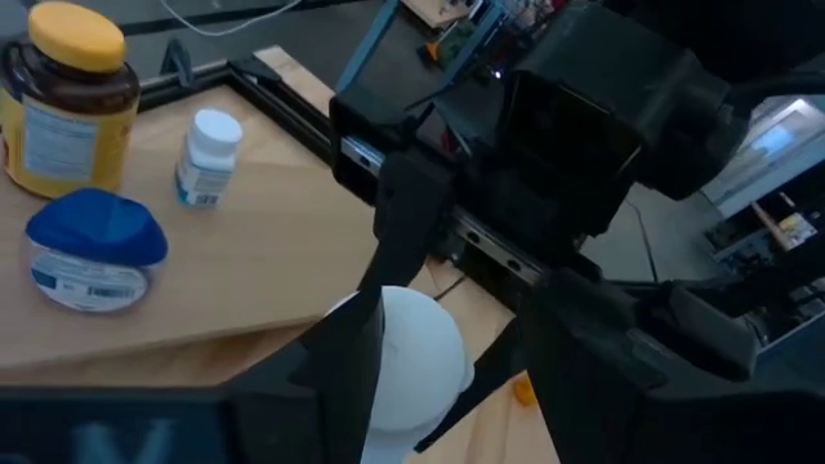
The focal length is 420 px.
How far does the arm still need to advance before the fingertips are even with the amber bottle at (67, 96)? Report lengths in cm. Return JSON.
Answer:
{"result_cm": 17.8}
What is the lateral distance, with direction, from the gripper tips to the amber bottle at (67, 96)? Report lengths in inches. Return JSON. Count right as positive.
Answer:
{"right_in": -9.1}
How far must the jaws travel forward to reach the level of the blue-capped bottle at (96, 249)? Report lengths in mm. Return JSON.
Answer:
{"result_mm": 123}
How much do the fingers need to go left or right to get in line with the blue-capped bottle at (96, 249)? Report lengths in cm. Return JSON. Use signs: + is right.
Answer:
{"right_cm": -19.4}
